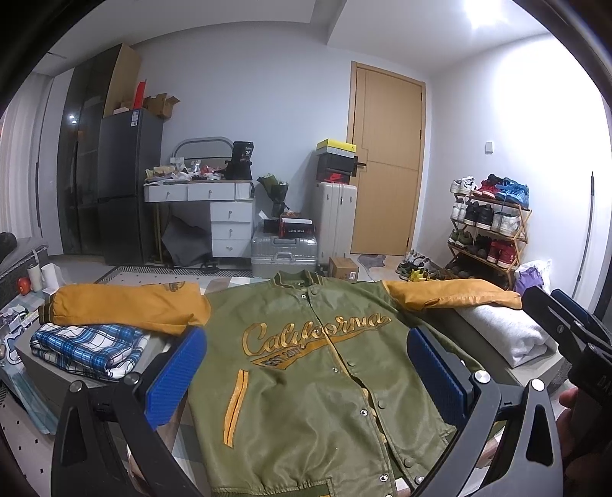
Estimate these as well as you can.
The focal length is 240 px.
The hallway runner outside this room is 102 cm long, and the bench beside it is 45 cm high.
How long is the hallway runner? 102 cm
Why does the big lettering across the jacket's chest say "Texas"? It doesn't; it says "California".
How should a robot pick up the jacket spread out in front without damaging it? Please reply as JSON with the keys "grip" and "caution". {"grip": "pinch the fabric gently at both shoulders and lift evenly", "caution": "avoid pulling on the snaps or scraping the lettering"}
How far do you reckon the wooden door at 386,161 is from the surface at 136,249 in feet? 8.3 feet
Can you measure the surface at 407,179 to the surface at 231,434 in feet? 8.6 feet
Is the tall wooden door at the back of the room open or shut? It's shut.
I'd like the distance from the camera to the wooden door at 386,161. Give it in feet. 7.2 feet
